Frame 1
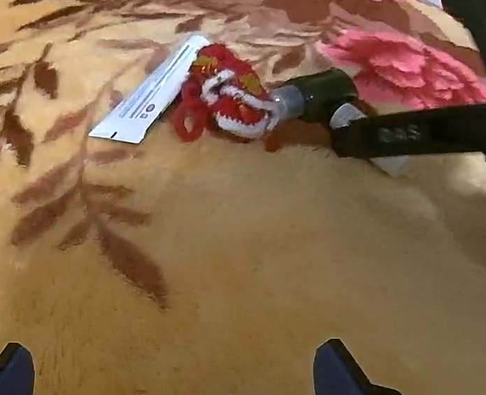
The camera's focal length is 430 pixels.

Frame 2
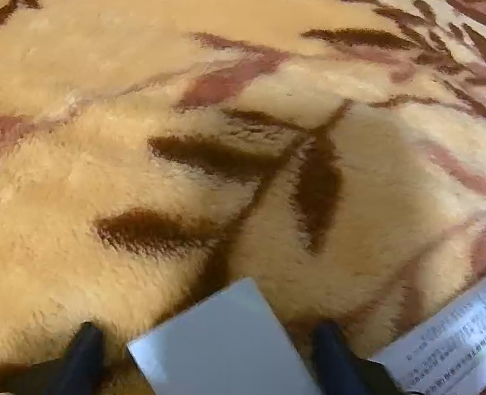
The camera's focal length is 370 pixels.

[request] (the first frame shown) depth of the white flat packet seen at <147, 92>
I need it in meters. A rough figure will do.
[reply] Approximately 0.26 meters
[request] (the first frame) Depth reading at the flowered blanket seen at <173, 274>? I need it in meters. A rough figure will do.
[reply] Approximately 0.17 meters
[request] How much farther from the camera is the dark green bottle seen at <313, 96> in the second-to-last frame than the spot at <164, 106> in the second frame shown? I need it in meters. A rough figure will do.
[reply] 0.14 meters
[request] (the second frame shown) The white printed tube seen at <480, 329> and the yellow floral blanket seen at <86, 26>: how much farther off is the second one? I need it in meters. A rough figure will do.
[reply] Approximately 0.08 meters
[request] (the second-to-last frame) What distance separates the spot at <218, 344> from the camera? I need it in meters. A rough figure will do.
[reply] Approximately 0.14 meters
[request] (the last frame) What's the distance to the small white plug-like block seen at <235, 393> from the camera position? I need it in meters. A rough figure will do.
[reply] Approximately 0.08 meters
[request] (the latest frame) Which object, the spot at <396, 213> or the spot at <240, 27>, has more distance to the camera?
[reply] The spot at <240, 27>
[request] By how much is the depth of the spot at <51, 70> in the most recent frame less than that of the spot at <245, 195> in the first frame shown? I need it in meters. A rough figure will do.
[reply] 0.07 meters
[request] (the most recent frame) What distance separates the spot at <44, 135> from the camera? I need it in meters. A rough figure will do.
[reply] Approximately 0.13 meters
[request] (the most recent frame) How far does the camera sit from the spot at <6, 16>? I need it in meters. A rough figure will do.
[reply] Approximately 0.19 meters
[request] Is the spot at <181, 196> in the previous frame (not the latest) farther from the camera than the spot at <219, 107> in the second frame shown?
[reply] Yes
